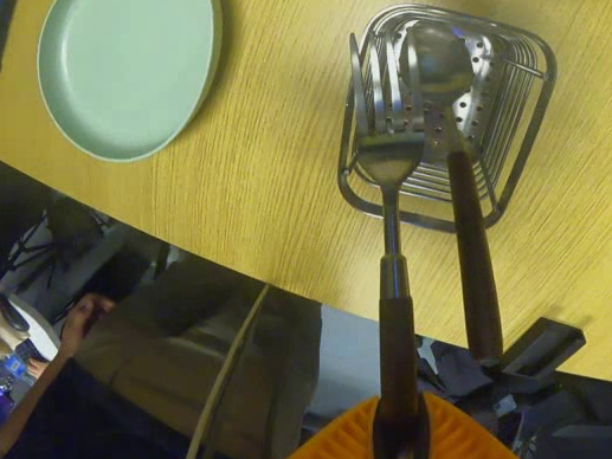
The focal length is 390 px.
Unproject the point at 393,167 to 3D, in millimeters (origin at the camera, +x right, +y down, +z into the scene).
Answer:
(37, -31, 164)

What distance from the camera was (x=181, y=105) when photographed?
10.72 inches

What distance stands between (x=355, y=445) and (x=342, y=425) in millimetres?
13

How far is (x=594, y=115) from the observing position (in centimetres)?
18.9

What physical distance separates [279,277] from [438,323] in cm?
15.3

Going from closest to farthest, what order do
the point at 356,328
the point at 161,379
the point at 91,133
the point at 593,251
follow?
the point at 593,251 → the point at 91,133 → the point at 161,379 → the point at 356,328

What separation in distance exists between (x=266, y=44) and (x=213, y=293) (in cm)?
36.3

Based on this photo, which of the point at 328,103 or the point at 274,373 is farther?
the point at 274,373

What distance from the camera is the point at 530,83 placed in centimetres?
19.1

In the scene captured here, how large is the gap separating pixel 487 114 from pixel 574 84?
0.210ft

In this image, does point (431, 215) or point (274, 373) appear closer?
point (431, 215)

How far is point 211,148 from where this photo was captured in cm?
29.9

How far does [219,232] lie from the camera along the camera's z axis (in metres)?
0.34

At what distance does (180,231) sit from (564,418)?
28.65 inches

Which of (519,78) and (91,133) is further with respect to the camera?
(91,133)

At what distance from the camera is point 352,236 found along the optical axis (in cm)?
30.4

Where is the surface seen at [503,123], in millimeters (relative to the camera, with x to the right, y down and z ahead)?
(120, -79, 212)

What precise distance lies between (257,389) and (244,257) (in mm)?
158

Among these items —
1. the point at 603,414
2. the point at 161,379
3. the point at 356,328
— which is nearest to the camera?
the point at 161,379

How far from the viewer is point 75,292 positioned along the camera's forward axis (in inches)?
45.86

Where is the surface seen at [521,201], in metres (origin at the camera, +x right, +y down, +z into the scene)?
(0.152, -0.025, 0.246)

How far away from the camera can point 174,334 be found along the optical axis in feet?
1.41

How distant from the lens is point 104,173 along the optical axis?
0.35 meters
